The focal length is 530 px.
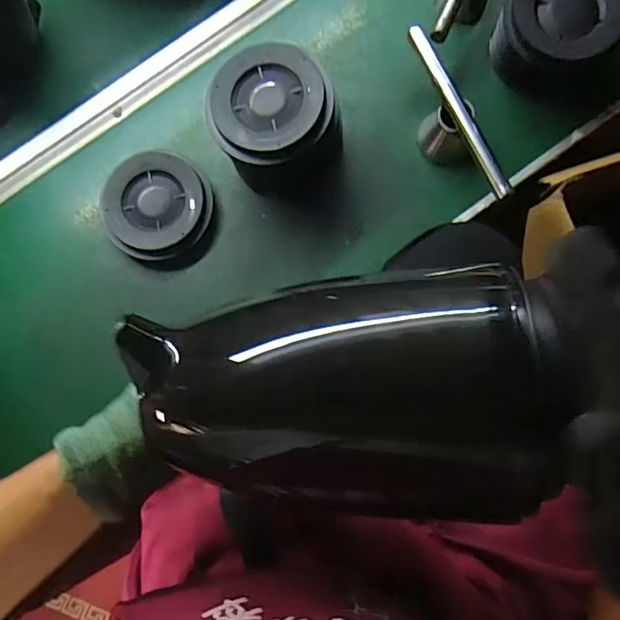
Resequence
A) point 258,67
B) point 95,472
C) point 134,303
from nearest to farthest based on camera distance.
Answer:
point 95,472 < point 258,67 < point 134,303

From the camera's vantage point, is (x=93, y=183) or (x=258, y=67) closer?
(x=258, y=67)

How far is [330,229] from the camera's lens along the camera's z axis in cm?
59.2

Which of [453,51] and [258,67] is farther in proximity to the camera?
[453,51]

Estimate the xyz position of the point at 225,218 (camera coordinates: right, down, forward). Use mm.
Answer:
(-95, -103, 596)

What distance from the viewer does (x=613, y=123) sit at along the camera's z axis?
1026mm

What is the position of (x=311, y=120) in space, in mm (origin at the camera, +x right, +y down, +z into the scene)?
(2, -178, 498)

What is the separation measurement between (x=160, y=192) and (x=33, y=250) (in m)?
0.155

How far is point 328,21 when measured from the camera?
0.616 meters

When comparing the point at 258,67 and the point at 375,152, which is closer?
the point at 258,67

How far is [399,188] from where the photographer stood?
0.596 m

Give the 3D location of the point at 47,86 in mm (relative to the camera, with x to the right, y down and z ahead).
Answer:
(-328, -278, 661)

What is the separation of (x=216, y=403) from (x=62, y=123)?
0.435 meters

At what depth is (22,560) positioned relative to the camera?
0.957 feet

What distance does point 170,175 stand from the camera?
0.582 m

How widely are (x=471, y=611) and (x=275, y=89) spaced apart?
0.479 meters

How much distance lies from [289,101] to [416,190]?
0.178 m

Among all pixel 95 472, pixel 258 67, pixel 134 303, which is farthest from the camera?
pixel 134 303

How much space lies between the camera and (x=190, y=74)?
635 millimetres

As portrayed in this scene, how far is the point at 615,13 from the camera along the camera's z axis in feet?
1.710

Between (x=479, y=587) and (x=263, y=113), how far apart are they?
45.8cm

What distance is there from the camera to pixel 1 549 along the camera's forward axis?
28.2 centimetres

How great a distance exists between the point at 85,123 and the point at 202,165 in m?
0.145
